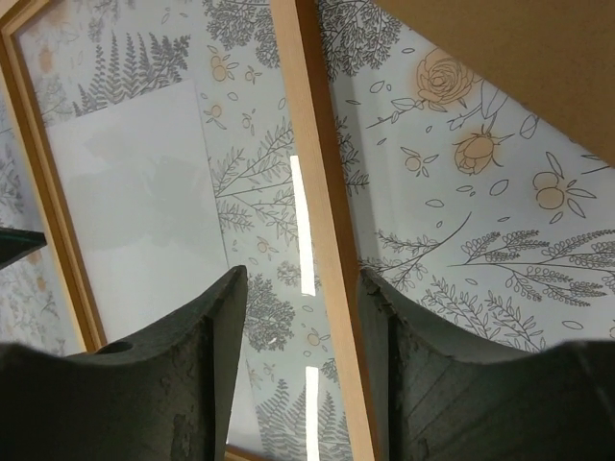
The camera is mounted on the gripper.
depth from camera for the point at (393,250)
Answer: around 0.213 m
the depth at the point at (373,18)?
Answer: around 0.188 m
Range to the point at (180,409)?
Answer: around 0.068 m
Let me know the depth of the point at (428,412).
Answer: around 0.065 m
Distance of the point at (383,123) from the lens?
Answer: around 0.198 m
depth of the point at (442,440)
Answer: around 0.065 m
